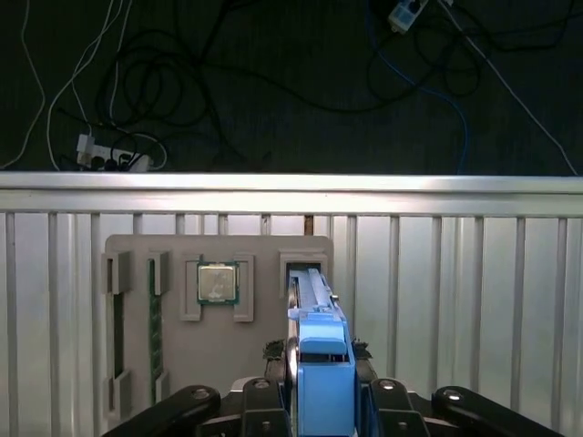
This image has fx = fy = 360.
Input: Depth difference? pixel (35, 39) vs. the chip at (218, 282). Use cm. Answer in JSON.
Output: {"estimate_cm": 83.1}
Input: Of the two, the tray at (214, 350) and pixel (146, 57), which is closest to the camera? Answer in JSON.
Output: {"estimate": "tray at (214, 350)"}
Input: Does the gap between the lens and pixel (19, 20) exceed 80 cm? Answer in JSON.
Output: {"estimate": true}
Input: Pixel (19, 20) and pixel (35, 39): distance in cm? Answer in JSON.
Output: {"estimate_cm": 7.9}
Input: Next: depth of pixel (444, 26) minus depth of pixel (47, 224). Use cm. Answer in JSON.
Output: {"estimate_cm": 78.7}
